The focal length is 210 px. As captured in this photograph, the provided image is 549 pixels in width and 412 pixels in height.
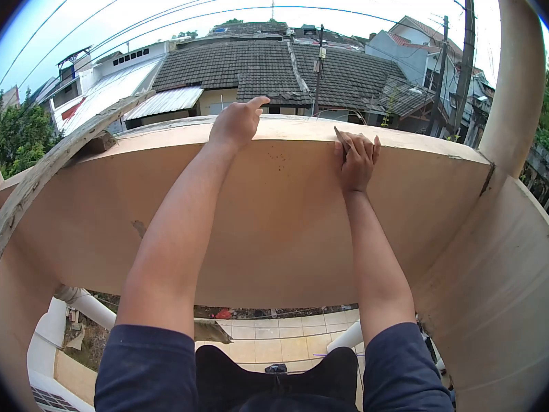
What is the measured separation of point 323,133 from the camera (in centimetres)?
44.7

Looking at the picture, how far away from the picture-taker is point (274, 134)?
42.7cm

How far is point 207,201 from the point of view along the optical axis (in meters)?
0.261

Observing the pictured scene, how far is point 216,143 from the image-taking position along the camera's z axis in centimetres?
32.1

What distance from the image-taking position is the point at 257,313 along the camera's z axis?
3.486 m

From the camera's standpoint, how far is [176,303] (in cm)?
18.4

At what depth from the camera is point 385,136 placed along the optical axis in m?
0.474

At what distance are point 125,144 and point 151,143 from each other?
104 millimetres

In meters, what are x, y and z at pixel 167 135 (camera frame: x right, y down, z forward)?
(-0.262, -0.171, 0.445)

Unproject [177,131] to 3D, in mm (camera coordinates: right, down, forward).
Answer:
(-242, -185, 463)

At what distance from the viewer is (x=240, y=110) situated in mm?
349

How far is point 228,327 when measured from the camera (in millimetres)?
3151

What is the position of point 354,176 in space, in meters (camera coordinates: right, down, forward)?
(0.167, -0.063, 0.417)
